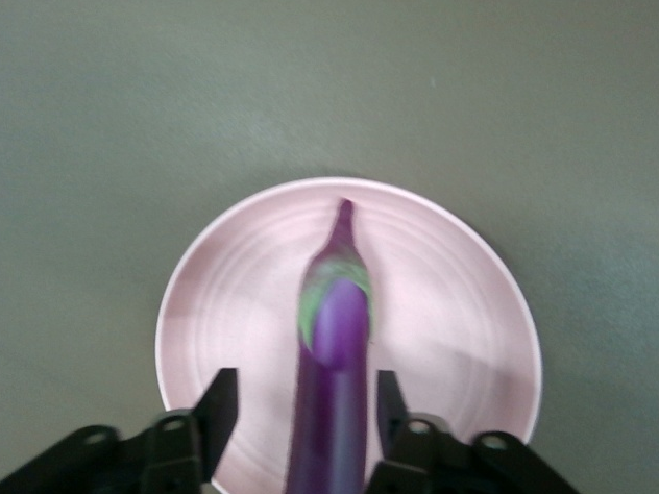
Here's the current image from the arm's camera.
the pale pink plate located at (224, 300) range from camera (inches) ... 8.9
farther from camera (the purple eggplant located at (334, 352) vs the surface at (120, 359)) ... surface at (120, 359)
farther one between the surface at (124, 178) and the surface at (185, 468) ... surface at (124, 178)
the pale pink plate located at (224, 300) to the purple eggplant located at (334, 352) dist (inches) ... 3.1
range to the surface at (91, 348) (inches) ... 10.2
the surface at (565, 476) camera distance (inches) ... 8.6
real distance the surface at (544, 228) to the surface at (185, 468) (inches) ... 7.6
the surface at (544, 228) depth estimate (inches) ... 8.0
